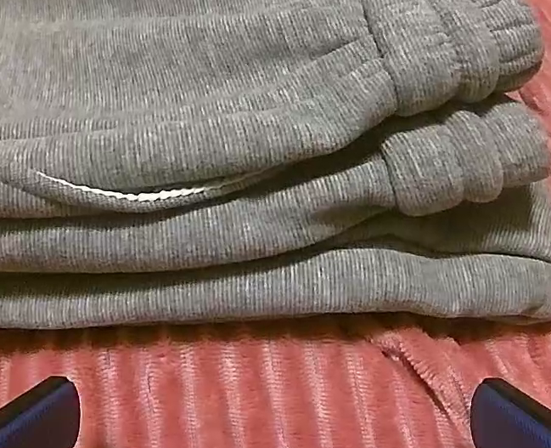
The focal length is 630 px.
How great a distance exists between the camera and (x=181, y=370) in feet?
0.67

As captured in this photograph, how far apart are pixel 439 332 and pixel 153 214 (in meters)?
0.10

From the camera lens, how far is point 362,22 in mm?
209

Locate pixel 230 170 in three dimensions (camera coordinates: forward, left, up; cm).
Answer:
(18.4, 1.3, 1.6)

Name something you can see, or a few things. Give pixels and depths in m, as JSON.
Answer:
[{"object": "grey sweatpants", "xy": [113, 101], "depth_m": 0.219}]

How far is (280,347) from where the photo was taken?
0.21m

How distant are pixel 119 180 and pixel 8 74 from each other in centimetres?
9.9

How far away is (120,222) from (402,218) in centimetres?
9.2

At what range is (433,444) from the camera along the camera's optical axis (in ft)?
0.63

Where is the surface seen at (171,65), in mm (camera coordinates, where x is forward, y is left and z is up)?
(220, 37, 57)

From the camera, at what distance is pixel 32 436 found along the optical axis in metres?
0.10

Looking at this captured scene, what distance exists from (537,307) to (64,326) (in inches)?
6.33

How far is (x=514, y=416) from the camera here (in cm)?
11.4

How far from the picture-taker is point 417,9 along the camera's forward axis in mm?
195

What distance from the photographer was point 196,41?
221 millimetres
